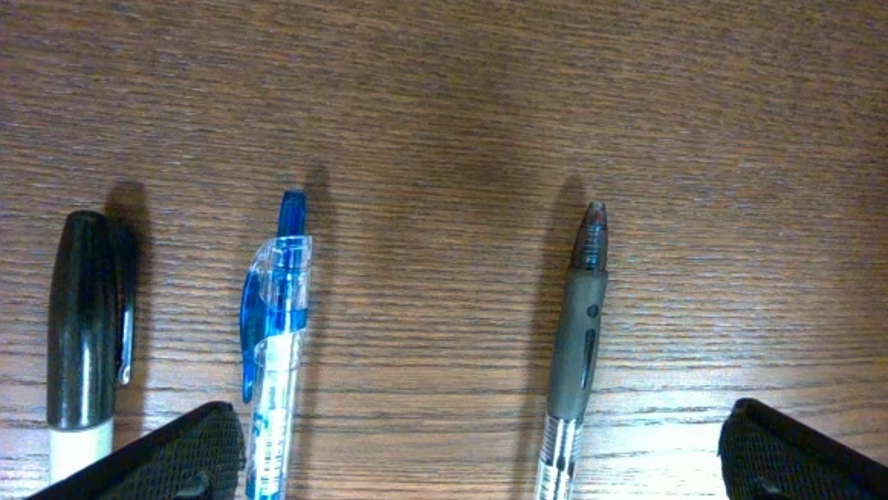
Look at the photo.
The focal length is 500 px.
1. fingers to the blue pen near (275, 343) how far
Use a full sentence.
The blue pen near (275, 343) is located 2.2 in from the end effector's fingertips.
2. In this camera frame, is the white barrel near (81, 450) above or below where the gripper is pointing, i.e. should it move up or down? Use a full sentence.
To line up on the white barrel near (81, 450), the camera view shows the gripper should go down.
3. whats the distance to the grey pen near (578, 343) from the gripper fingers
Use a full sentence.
The distance from the fingertips to the grey pen near (578, 343) is 1.6 in.
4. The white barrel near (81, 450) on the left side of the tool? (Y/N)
Y.
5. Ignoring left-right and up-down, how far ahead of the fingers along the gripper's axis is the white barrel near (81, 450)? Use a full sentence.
The forward offset of the white barrel near (81, 450) from the gripper's fingertips along the approach axis is 0.5 in.
